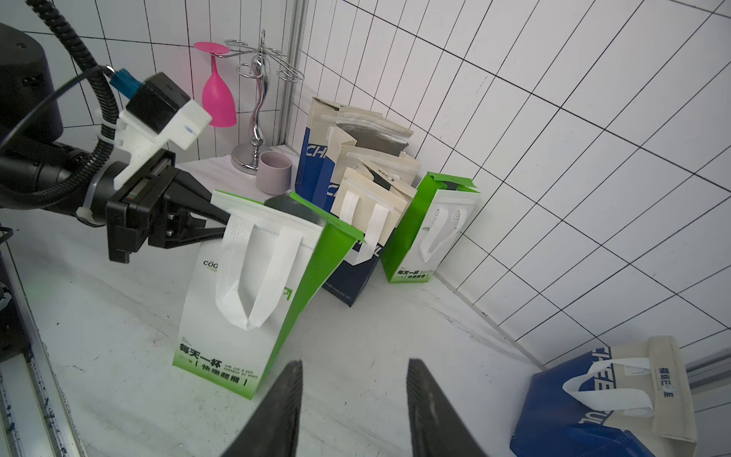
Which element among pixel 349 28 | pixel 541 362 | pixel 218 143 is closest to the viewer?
pixel 541 362

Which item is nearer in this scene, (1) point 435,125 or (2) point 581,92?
(2) point 581,92

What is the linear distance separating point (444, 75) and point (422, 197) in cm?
28.2

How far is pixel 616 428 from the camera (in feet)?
1.141

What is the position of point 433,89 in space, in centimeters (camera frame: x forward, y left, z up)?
(62.1, -18.9, 31.5)

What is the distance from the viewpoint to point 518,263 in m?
0.619

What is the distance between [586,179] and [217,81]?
86.4cm

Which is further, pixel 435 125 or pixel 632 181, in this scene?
pixel 435 125

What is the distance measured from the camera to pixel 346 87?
2.551 ft

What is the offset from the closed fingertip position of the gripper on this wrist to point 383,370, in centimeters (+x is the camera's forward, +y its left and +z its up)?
(40.9, -5.6, -21.1)

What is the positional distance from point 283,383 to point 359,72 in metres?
0.801

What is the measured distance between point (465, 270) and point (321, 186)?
0.452 metres

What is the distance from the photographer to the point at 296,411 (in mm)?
84

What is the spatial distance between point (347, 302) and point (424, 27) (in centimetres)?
61.3

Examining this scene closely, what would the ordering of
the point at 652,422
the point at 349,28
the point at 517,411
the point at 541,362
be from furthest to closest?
the point at 349,28 > the point at 541,362 > the point at 517,411 > the point at 652,422

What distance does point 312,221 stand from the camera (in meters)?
0.283

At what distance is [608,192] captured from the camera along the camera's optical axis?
47.8 cm

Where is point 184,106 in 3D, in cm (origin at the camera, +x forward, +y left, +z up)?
(20.8, 14.0, 9.3)

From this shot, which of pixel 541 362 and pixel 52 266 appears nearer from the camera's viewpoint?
pixel 52 266

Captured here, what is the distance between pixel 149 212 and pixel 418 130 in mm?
615

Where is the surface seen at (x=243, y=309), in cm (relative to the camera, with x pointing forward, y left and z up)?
(28.3, 12.4, -8.3)

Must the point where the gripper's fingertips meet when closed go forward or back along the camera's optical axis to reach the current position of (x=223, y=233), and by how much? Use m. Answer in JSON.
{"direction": "forward", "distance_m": 0.188}

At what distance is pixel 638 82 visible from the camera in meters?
0.415

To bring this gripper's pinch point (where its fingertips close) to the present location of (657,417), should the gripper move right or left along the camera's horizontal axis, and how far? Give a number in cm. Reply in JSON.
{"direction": "right", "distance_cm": 39.2}

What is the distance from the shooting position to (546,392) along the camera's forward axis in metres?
0.498

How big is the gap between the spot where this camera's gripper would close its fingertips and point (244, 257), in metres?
0.220

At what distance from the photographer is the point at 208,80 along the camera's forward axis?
26.32 inches
